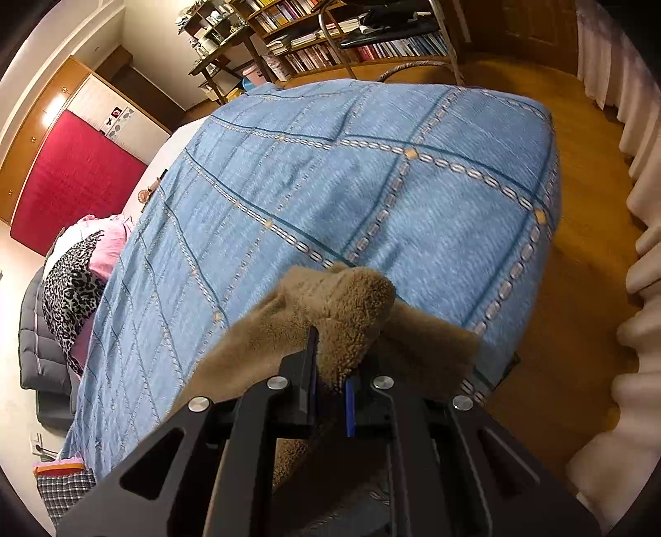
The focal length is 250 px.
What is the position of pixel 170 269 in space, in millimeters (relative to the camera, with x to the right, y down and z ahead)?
(-304, -1, 422)

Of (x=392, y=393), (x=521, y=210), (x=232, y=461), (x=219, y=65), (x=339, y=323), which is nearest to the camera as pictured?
(x=232, y=461)

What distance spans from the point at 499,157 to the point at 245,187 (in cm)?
34.3

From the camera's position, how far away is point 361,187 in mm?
231

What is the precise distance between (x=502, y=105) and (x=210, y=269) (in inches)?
16.64

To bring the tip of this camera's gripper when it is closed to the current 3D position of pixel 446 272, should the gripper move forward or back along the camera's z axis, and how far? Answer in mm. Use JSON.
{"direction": "forward", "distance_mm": 40}

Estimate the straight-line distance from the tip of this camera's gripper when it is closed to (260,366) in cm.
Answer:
5.2

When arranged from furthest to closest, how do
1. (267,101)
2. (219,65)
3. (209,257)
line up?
(219,65) → (267,101) → (209,257)

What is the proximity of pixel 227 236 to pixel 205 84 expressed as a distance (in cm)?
354.6

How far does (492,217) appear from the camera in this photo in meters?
0.154

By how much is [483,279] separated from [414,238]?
6.5 centimetres

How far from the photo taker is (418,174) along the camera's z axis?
199 mm

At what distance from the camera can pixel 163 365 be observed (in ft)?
1.110

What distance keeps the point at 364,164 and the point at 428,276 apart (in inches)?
5.09

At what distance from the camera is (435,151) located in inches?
7.53

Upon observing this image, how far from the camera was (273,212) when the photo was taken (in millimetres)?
301

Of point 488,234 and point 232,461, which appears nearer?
point 232,461

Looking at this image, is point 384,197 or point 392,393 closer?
point 392,393

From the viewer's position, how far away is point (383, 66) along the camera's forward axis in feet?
4.437

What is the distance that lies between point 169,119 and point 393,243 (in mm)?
6113

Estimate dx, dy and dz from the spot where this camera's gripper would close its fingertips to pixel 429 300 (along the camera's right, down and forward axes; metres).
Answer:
(0.072, -0.015, 0.042)

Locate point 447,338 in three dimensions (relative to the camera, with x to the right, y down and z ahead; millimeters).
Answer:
(69, 40, 131)

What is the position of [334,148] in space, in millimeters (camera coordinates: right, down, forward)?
(7, -145, 280)

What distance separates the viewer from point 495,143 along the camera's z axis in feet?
0.533

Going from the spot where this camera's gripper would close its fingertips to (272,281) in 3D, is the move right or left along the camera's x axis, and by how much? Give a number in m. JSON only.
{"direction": "left", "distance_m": 0.054}

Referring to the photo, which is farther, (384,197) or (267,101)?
(267,101)

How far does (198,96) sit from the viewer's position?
3.344m
